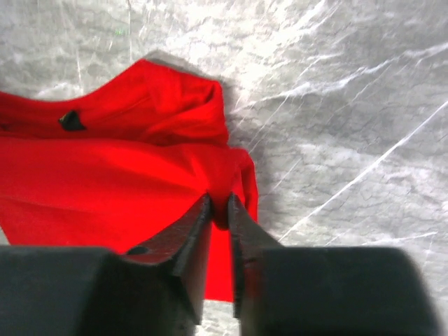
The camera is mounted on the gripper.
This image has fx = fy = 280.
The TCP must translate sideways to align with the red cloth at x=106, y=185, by 76 mm left.
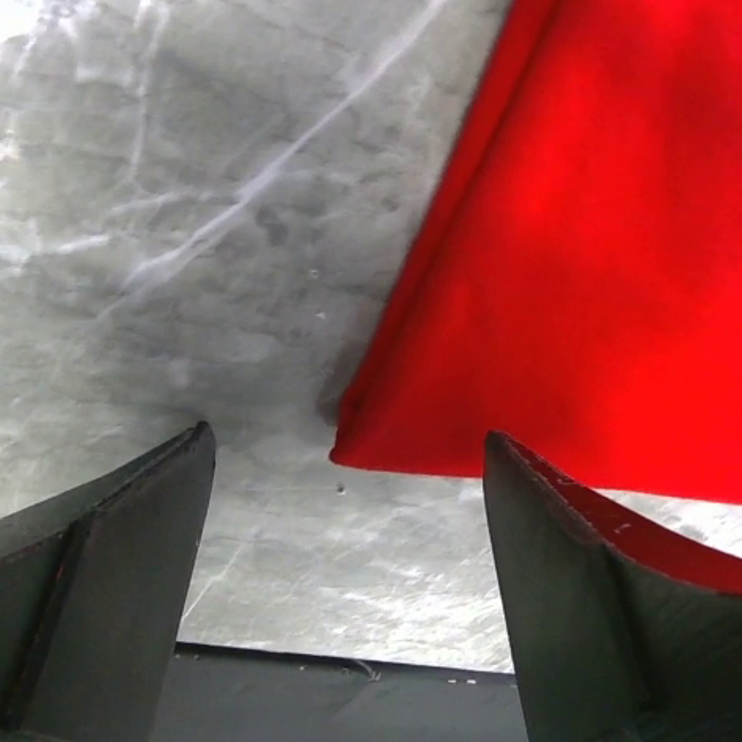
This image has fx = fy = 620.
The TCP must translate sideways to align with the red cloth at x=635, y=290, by 70 mm right.
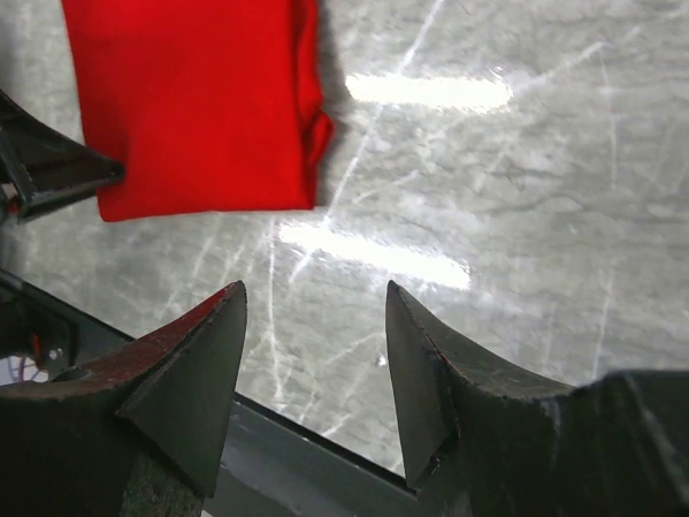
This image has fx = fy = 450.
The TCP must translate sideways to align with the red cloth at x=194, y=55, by 91 mm left.
